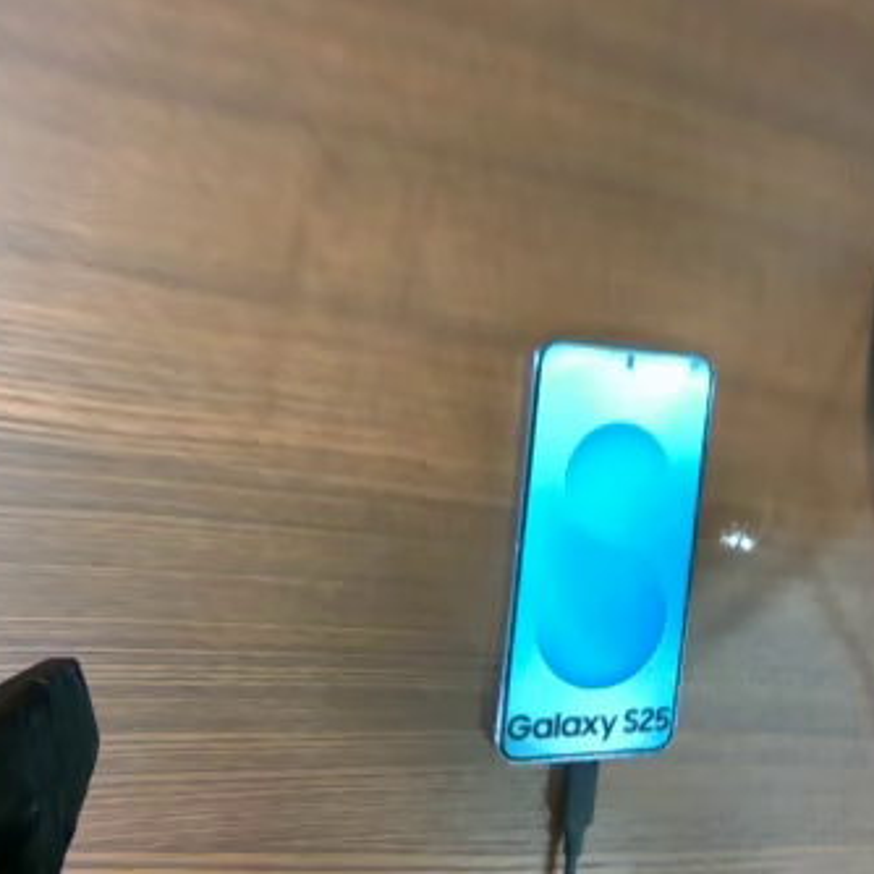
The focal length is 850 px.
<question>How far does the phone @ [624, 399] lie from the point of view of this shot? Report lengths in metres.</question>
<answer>Approximately 0.298 m.</answer>
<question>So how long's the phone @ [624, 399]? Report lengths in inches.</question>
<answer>Approximately 5.7 in.</answer>
